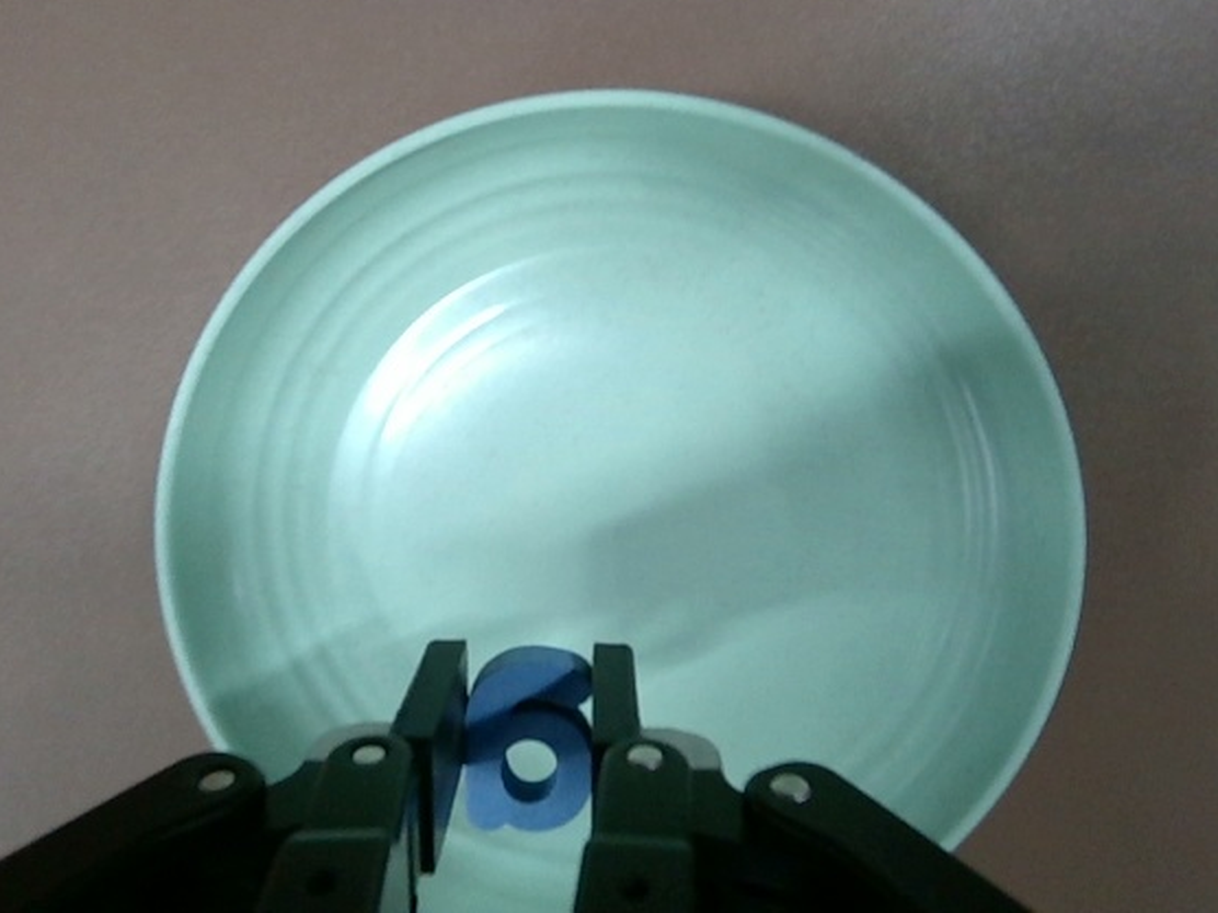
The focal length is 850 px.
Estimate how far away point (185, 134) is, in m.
0.20
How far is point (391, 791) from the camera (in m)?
0.11
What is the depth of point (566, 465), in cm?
20.2
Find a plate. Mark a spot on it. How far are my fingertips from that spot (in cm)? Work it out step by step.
Where the fingertips would meet: pixel (527, 717), depth ≈ 16.4 cm
Plate: pixel (638, 368), depth ≈ 19.8 cm
Ahead = object depth − fingertip depth = 19.8 − 16.4 = 3.4 cm
Right of the fingertips ≈ 2.4 cm
Down from the fingertips ≈ -6.9 cm
Distance = √(ahead² + right² + down²) = √(3.4² + 2.4² + (-6.9)²) = 8.1 cm
